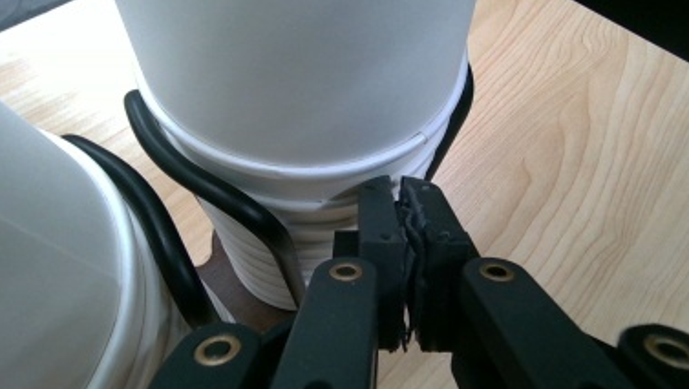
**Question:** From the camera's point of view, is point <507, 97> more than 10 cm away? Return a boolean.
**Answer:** True

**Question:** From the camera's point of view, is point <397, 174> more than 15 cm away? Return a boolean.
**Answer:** False

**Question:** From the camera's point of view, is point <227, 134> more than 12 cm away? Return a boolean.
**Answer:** False

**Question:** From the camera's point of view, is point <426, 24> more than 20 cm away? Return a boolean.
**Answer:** False

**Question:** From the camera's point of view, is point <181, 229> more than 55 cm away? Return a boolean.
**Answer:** False

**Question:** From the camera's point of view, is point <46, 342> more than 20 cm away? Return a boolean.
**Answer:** False

